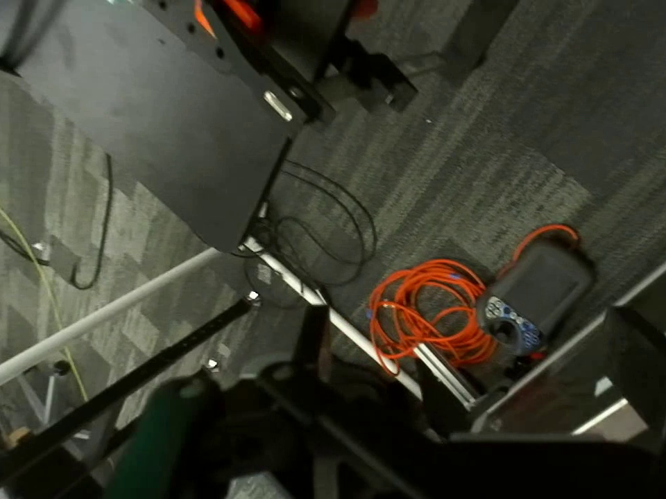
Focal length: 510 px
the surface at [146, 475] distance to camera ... 8.6 cm
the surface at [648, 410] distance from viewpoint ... 12.8 cm
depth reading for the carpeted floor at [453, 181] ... 118.6 cm
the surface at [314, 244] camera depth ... 148.0 cm
